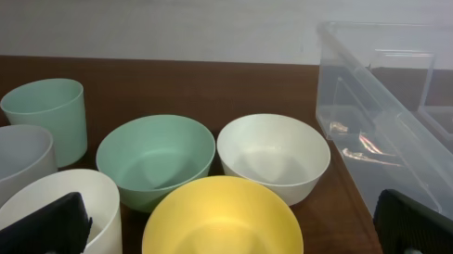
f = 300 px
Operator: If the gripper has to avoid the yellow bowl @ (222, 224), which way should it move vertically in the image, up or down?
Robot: up
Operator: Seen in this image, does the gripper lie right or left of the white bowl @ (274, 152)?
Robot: left
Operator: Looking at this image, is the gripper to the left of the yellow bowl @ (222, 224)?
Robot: no
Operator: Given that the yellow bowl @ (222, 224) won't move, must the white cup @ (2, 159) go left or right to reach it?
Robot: right
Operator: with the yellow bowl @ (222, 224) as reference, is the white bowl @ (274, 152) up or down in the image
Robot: up
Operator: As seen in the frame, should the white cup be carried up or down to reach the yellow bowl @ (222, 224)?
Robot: down
